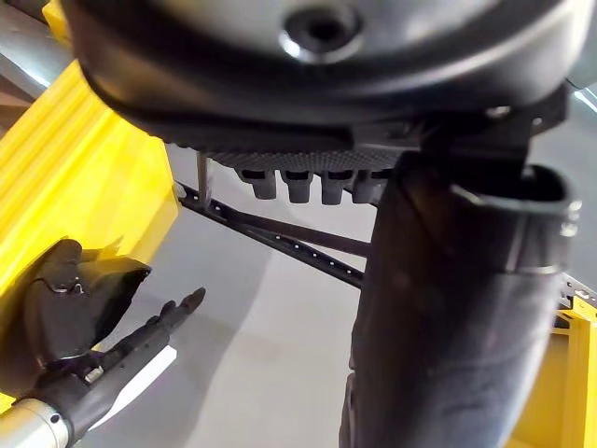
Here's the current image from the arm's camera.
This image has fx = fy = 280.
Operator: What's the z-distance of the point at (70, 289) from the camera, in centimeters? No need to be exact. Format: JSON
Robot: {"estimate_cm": 26}
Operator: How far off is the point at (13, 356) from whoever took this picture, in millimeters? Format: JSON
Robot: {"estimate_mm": 248}
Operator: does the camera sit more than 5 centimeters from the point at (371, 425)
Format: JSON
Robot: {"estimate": true}
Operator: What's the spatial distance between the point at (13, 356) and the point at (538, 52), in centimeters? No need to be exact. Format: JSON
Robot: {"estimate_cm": 39}
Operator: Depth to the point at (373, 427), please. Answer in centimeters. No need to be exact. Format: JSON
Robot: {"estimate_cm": 7}
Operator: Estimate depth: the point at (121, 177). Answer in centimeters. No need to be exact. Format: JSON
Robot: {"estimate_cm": 32}
